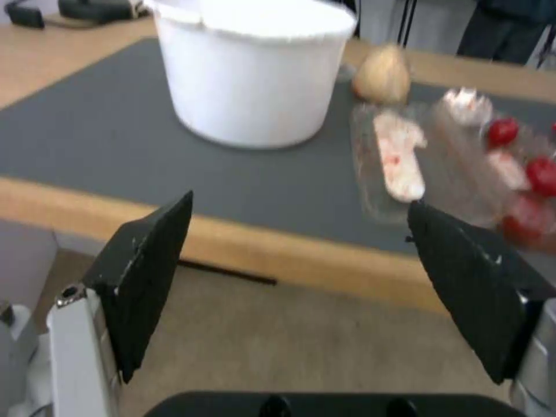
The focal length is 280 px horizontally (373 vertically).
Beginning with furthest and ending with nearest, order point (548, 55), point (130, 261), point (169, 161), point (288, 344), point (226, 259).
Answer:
point (548, 55) > point (288, 344) > point (169, 161) > point (226, 259) > point (130, 261)

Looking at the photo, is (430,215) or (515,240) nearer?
(430,215)

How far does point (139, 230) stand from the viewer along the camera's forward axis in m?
0.093

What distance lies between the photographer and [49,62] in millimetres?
407

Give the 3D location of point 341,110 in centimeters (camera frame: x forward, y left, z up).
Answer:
(38.2, -8.7, 10.0)

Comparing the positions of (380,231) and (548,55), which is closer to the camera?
(380,231)

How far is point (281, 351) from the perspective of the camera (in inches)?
37.36

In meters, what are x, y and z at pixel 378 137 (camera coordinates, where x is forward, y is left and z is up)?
(0.310, -0.112, 0.059)

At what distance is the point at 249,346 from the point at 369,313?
47.1 centimetres

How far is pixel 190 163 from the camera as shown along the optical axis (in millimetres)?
265

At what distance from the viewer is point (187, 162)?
264mm

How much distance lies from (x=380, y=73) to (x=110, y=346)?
0.395 meters

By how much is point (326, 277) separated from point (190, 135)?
0.182 meters

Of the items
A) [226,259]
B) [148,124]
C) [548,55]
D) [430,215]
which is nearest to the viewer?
[430,215]

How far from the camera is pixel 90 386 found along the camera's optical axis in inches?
2.24

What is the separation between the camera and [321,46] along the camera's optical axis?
256 millimetres

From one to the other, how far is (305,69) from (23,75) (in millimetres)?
377

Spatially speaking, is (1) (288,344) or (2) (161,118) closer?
(2) (161,118)

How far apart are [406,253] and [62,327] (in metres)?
0.206

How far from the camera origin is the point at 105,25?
0.586m

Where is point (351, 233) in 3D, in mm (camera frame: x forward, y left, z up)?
(221, -59, -14)

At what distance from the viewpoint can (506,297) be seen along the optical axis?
2.97 inches

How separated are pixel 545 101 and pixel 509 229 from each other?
17.34 inches
